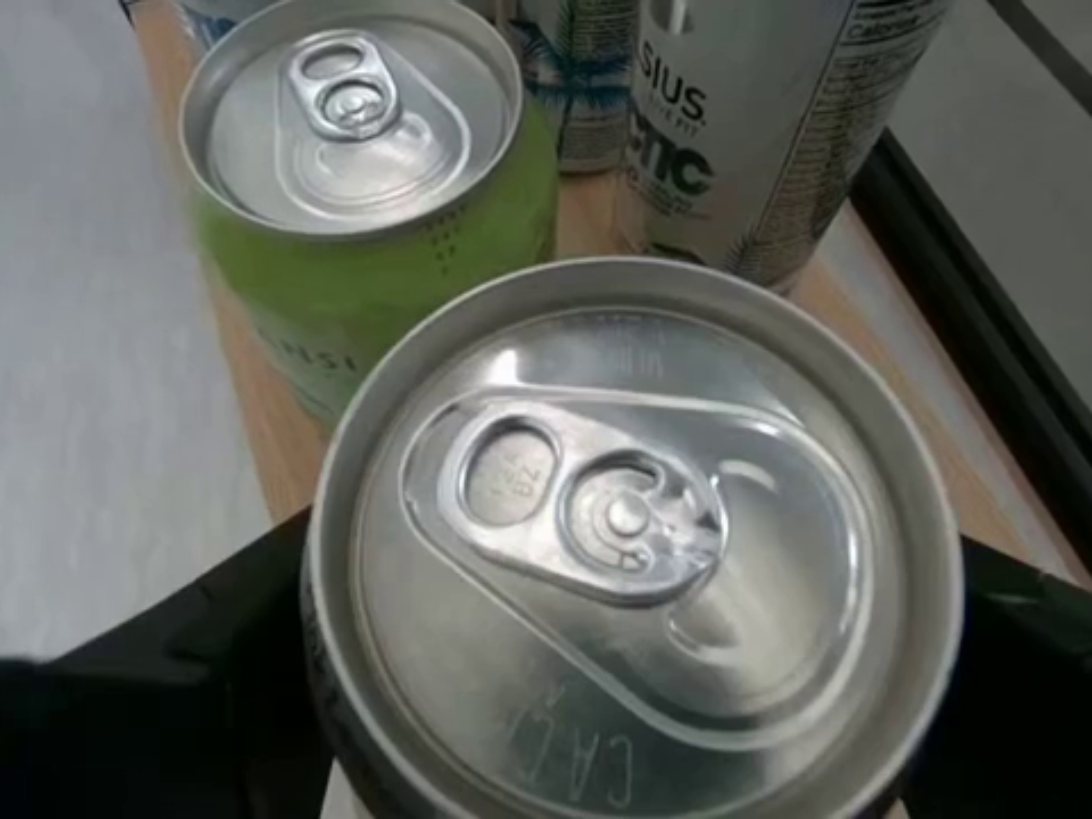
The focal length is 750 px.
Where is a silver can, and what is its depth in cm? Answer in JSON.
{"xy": [747, 149], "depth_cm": 15.5}
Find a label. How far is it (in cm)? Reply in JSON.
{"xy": [572, 35], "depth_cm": 21.6}
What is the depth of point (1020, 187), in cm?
112.3
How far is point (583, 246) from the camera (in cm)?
25.5
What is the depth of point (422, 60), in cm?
12.2
